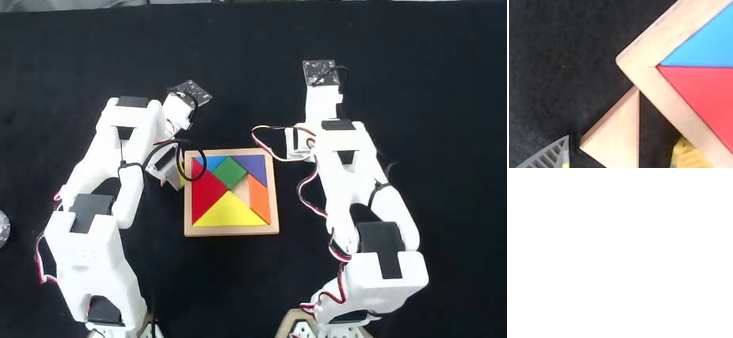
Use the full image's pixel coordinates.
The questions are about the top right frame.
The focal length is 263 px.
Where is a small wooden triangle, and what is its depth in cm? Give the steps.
Pixel: (618, 142)
Edges: (581, 138), (638, 138)
Apparent span = 638 − 581 = 57 px
Real span ≈ 2.4 cm
Depth = focal length × real span ÷ apparent span = 263 × 2.4 ÷ 57 = 11.1 cm
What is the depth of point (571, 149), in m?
0.116
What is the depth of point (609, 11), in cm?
9.1
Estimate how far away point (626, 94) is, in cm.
10.3
